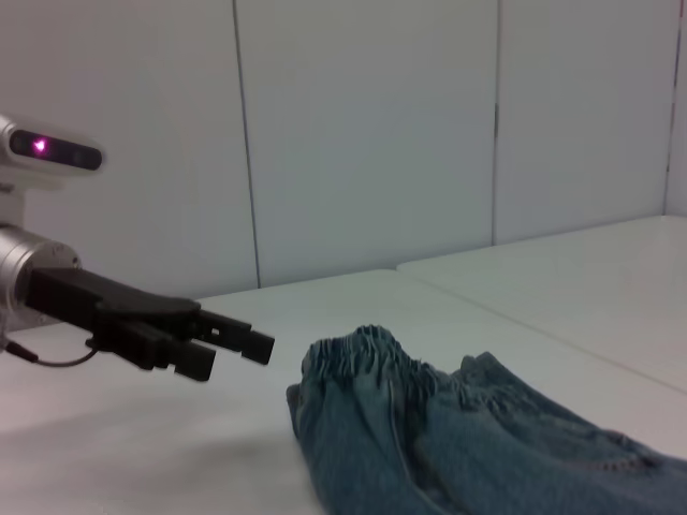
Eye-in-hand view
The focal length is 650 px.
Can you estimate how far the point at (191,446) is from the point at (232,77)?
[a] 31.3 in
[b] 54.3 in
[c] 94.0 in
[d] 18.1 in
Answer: d
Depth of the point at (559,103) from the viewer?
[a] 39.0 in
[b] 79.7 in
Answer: a
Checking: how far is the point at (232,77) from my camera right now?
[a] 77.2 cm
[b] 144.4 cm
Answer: a
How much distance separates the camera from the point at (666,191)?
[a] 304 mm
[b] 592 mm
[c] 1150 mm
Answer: c
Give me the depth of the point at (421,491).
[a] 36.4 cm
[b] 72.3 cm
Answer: a
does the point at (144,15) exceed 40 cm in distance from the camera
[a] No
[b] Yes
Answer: b
